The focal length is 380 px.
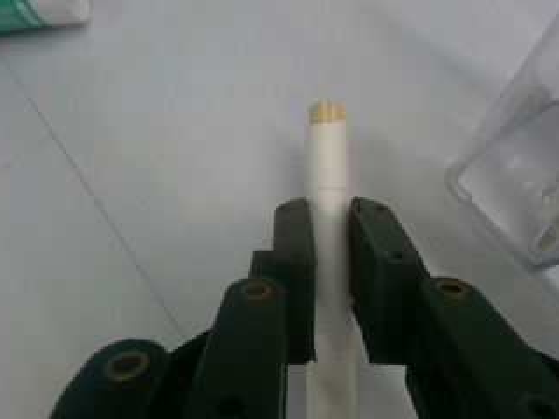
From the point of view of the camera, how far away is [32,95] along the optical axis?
0.16 m

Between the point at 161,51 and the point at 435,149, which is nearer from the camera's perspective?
the point at 435,149

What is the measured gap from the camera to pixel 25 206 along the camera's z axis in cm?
14.6

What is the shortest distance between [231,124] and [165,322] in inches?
3.01

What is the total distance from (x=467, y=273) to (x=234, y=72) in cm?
11.7

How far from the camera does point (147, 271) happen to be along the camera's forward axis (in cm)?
13.3

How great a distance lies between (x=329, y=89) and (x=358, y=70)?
1.5 centimetres

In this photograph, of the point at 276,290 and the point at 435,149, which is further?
the point at 435,149

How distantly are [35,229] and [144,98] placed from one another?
0.07 m

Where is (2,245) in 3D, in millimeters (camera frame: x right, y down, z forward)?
(-101, 13, 142)

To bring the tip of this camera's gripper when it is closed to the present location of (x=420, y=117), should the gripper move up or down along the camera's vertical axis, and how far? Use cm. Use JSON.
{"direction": "up", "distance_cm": 4.3}

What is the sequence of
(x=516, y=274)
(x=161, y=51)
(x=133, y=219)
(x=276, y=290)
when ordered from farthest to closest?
(x=161, y=51), (x=133, y=219), (x=516, y=274), (x=276, y=290)

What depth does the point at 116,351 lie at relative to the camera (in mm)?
58

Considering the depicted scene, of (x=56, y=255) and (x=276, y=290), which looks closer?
(x=276, y=290)

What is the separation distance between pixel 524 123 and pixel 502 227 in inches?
1.73

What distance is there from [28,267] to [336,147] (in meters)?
0.12

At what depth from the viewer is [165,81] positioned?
160 mm

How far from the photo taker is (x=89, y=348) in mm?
126

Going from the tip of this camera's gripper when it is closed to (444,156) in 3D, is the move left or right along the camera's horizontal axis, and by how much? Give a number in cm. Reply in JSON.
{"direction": "right", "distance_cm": 4.7}

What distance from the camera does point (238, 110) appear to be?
0.497ft

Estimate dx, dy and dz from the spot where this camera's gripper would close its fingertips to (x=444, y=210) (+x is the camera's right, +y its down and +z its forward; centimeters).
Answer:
(4.3, -0.8, 1.7)

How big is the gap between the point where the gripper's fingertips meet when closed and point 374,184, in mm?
35

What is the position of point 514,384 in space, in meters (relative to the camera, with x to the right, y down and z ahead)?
(0.030, 0.022, 0.047)

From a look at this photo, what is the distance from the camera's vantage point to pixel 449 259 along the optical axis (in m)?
0.12

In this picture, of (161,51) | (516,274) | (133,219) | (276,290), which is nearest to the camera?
(276,290)

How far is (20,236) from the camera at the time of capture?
0.14 meters

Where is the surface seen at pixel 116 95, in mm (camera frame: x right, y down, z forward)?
(-68, -48, 160)
